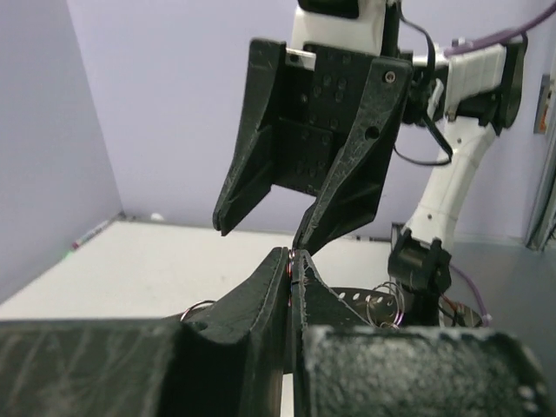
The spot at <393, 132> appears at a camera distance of 219 mm.
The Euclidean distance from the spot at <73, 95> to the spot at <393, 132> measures 900 mm.
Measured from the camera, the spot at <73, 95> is 904 mm away.
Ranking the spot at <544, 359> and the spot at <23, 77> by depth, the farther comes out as the spot at <23, 77>.
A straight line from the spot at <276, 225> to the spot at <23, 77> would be 616 mm long.
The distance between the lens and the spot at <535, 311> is 593 mm.
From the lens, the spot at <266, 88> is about 231 mm away.
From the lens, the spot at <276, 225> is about 962 mm away.
